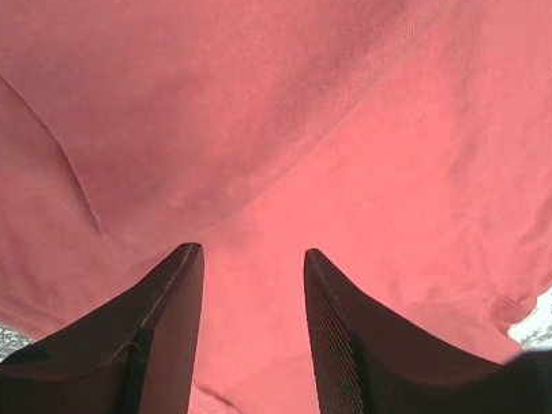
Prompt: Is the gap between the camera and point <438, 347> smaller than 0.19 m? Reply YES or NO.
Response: YES.

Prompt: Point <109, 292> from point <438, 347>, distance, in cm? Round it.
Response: ~17 cm.

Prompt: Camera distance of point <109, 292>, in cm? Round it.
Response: ~22 cm.

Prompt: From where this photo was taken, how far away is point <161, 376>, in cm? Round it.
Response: ~9 cm.

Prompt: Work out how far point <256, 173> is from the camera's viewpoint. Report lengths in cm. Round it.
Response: ~21 cm.

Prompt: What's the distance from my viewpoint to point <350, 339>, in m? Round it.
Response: ~0.08 m.

